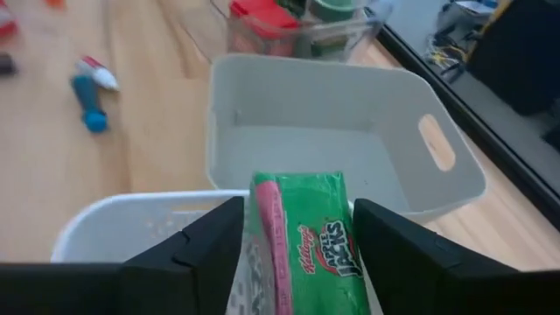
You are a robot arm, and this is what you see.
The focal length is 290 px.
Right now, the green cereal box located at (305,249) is 2.0 centimeters from the gripper tips.
